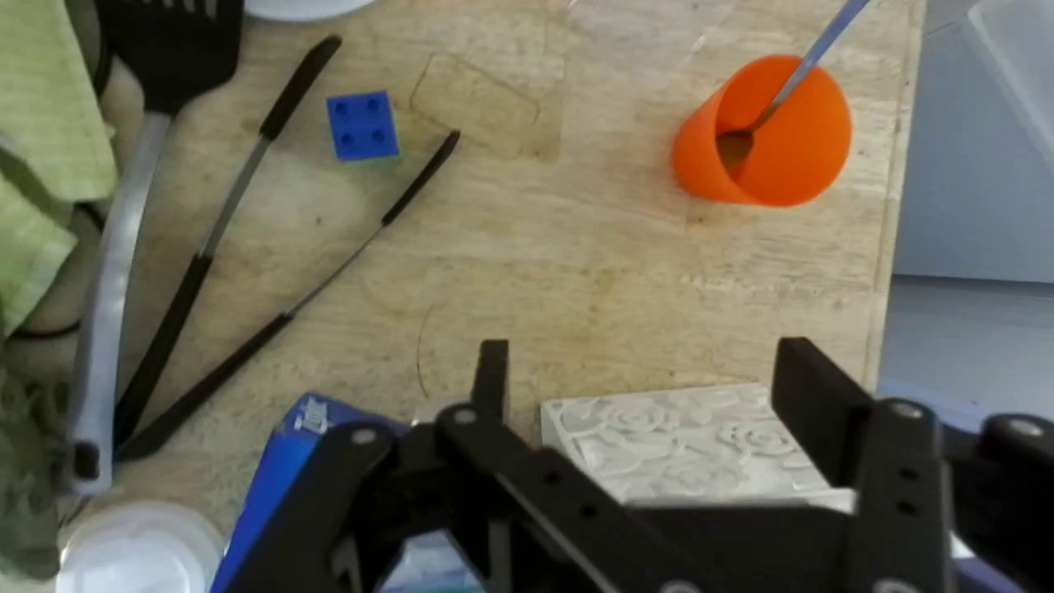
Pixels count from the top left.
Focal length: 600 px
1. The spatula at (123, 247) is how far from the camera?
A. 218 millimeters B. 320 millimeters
B.
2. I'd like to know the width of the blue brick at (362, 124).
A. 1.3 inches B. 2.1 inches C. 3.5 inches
A.
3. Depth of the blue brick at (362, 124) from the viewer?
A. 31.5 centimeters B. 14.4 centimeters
A.
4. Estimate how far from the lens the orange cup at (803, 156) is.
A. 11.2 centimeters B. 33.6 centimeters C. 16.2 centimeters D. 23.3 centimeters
B.
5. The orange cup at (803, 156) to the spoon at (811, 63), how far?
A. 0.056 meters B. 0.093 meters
A.
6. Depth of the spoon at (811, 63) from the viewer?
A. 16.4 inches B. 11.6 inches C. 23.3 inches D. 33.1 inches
B.
